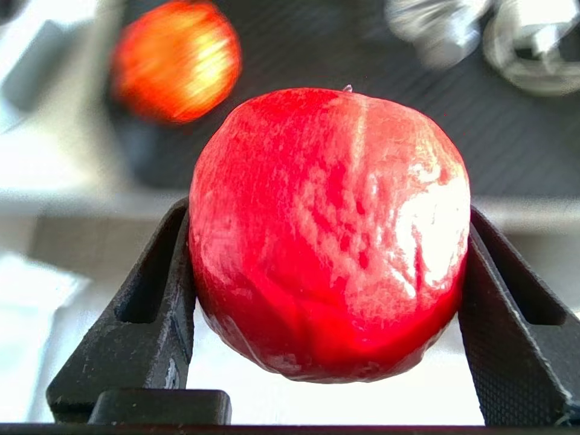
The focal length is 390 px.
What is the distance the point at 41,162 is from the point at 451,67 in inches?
14.28

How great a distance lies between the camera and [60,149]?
1.143 feet

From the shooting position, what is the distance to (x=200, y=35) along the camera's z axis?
0.30m

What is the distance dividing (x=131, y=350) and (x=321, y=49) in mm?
327

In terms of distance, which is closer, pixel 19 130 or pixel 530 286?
pixel 530 286

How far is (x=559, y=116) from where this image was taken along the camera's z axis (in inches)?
11.49

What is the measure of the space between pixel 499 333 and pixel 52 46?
1.360ft

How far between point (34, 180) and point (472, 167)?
36.2cm

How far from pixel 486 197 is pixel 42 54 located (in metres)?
0.39

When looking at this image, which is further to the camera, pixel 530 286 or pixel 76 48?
pixel 76 48

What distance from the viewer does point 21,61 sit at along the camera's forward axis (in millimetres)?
332

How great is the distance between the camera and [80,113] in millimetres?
358

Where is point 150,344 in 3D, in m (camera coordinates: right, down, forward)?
(-0.027, 0.024, 0.074)

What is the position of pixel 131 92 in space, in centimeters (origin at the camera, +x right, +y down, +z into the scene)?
(-12.7, -10.1, 31.2)

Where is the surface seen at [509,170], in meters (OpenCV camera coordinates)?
(0.160, -0.034, 0.283)

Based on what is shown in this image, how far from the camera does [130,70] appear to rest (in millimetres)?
301

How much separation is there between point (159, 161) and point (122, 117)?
6.0cm

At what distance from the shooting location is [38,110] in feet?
1.18

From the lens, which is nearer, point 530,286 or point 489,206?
point 530,286

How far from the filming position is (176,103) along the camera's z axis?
30.7cm

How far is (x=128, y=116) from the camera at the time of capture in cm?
34.4
